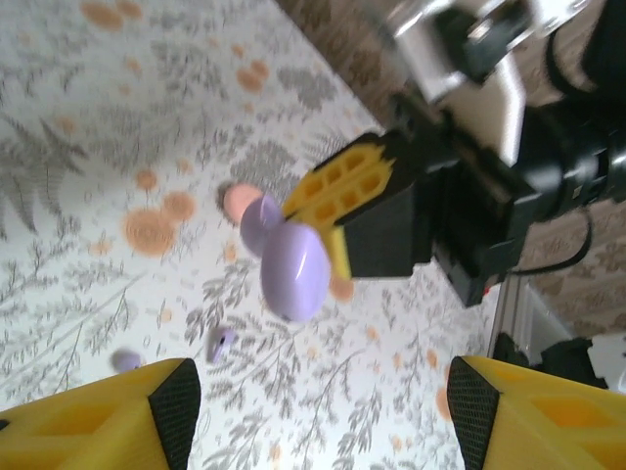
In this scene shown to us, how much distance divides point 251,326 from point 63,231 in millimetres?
177

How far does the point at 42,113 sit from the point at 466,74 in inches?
14.08

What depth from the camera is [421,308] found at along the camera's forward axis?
0.526 m

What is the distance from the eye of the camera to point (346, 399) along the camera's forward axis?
38.8 cm

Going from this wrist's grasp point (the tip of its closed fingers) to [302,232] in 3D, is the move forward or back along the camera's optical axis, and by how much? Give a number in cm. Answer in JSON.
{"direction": "forward", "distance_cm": 5.6}

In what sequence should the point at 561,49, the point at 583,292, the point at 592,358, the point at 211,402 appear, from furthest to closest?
the point at 583,292 → the point at 561,49 → the point at 592,358 → the point at 211,402

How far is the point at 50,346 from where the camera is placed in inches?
10.29

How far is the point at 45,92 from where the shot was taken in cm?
34.0

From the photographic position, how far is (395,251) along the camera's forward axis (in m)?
0.179

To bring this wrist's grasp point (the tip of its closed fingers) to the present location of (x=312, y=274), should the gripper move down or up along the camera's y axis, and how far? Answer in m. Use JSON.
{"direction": "up", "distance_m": 0.019}

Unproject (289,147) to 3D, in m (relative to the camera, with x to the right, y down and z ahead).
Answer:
(-0.037, -0.119, 0.513)

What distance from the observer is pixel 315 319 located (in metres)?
0.410

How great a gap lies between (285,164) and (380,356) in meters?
0.262

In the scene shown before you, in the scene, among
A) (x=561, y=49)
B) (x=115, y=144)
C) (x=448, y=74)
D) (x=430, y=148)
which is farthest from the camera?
(x=561, y=49)

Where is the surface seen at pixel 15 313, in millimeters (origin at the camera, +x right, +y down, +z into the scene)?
(-206, 53, 258)

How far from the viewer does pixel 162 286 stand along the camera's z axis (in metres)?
0.327

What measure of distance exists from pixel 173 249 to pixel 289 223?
23.0 cm

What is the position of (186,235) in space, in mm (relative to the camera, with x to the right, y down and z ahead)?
(-124, 0, 362)

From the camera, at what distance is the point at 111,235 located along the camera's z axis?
320mm

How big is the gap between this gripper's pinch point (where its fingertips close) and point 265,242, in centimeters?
7.9

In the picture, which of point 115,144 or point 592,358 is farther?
point 592,358

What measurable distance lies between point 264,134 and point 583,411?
0.470 metres

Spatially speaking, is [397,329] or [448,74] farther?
[397,329]

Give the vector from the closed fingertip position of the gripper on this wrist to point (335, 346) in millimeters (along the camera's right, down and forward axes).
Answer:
(19, 85, 317)

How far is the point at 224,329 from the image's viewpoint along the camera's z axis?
0.342 metres

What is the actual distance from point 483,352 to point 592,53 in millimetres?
500

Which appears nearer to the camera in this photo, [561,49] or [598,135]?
[598,135]
